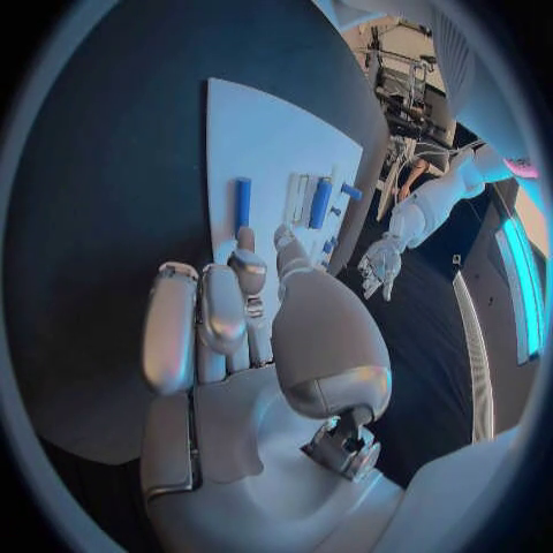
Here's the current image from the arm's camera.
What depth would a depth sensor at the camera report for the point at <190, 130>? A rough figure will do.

Around 3 inches.

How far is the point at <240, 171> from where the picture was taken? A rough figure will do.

The camera is 5 inches from the point at <240, 171>.

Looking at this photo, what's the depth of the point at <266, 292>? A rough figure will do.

That's 10 inches.

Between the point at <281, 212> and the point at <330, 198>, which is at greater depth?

The more distant is the point at <330, 198>.

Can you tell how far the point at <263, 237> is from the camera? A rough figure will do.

Looks like 8 inches.

